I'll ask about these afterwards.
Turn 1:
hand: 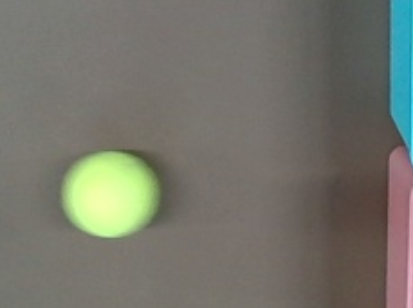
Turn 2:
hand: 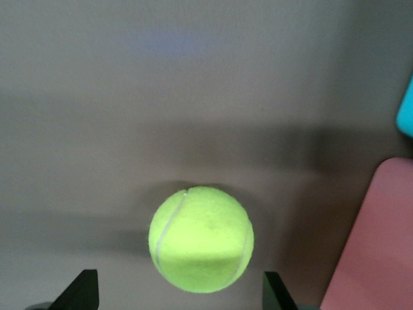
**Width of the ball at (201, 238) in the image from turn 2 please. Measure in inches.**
2.5 in

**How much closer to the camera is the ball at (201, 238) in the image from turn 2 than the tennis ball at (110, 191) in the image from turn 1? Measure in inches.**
14.9 in

